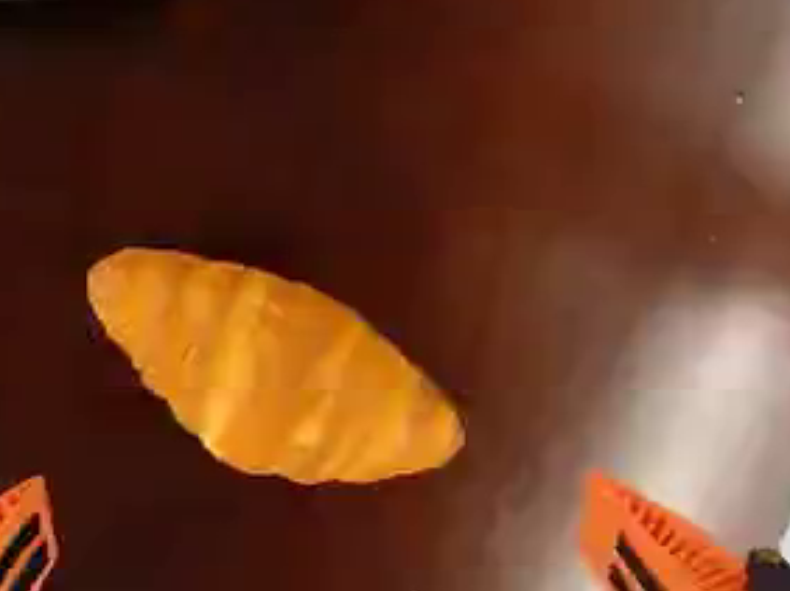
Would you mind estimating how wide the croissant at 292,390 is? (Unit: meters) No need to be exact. 0.06 m.
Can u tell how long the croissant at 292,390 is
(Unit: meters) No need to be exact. 0.11 m.
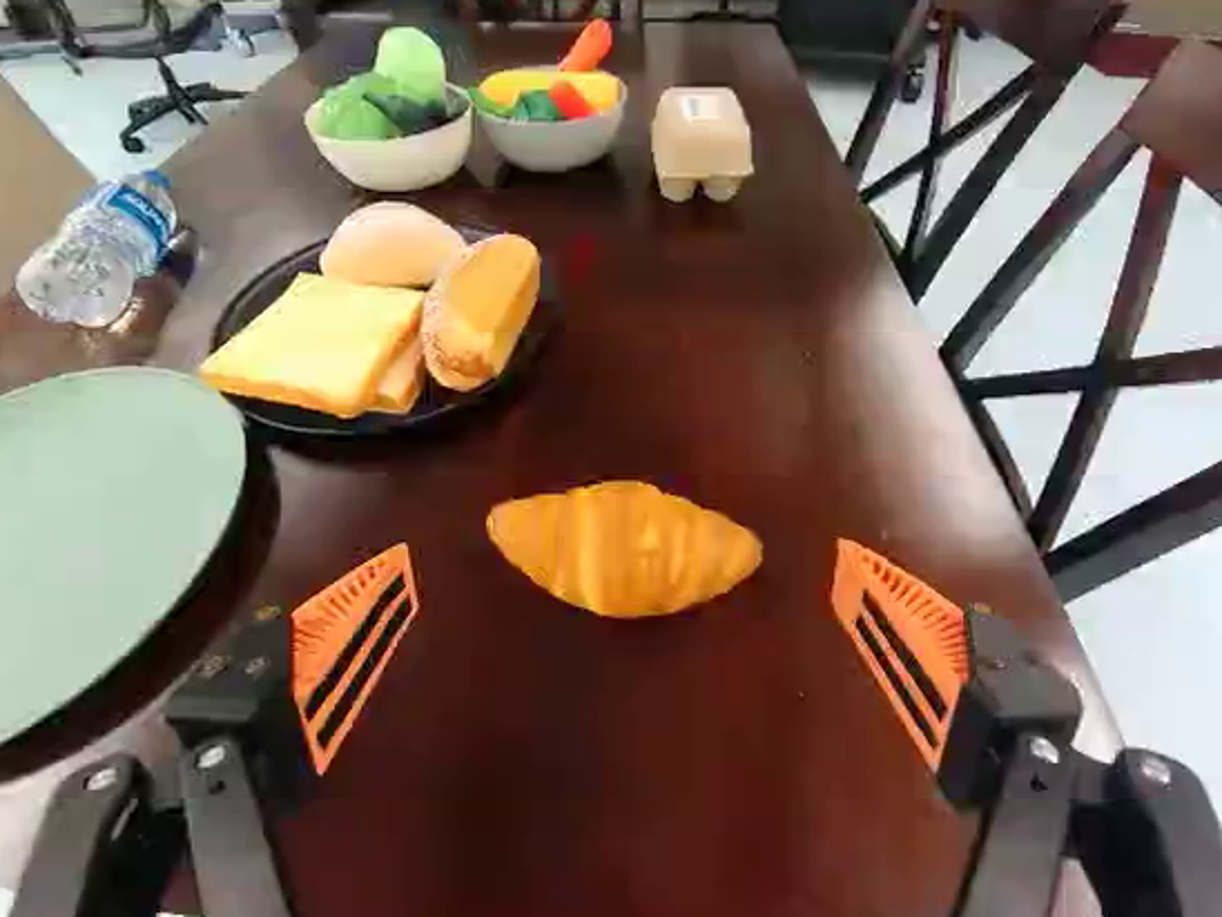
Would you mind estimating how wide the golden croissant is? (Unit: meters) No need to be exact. 0.06 m.
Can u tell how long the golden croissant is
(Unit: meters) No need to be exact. 0.13 m.
